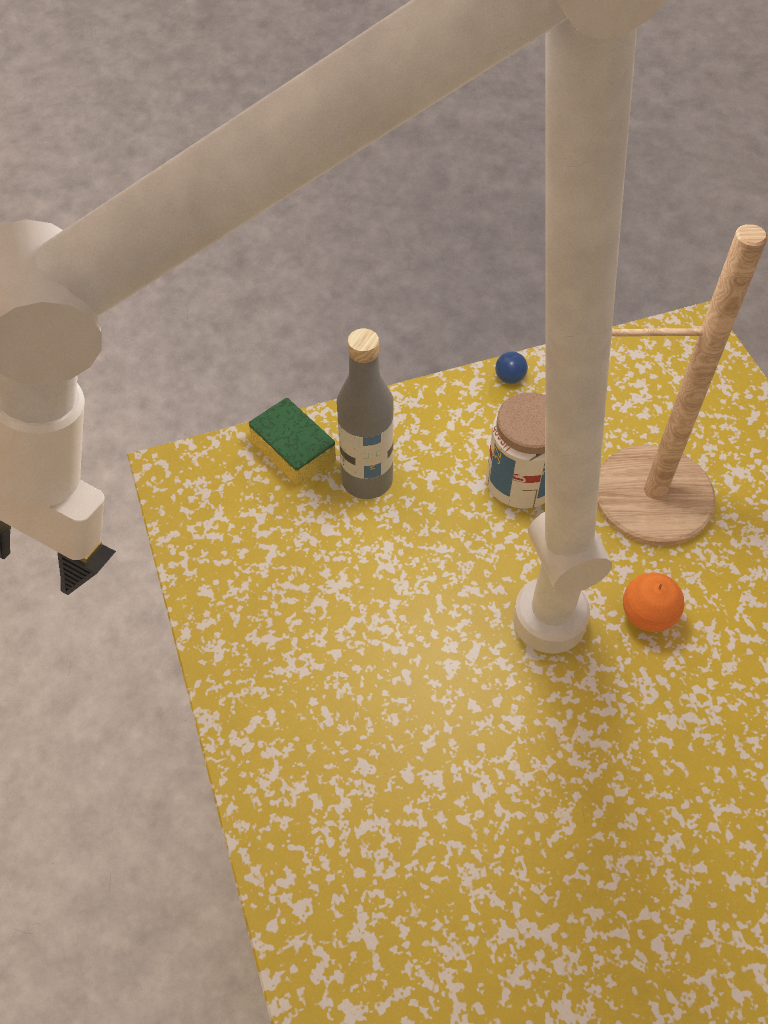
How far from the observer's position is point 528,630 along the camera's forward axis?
1.052 m

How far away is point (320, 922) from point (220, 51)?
258.2cm

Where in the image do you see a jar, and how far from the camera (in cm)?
(518, 452), 109.2 cm

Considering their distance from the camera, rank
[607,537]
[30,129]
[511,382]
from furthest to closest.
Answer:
[30,129]
[511,382]
[607,537]

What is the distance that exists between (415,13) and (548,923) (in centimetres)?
76.0

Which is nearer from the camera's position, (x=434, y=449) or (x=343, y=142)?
(x=343, y=142)

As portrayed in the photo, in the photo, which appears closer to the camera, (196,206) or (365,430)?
(196,206)

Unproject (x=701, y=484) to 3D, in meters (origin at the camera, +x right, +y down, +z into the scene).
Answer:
(0.362, -0.031, 1.175)

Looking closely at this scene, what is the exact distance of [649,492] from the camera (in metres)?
1.159

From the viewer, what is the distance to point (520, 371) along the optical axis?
1.249 metres

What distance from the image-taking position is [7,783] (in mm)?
1713

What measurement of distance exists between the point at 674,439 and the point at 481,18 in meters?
0.672

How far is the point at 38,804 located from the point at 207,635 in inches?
31.44

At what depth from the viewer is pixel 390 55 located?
47.8 cm

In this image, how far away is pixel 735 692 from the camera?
1.048m

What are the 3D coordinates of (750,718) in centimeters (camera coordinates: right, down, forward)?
(36.7, 20.7, 103.2)

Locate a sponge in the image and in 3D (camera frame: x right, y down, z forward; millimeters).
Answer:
[292, 441], at (-105, -81, 1181)

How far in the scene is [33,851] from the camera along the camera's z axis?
1651 mm

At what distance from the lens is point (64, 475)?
2.055 ft
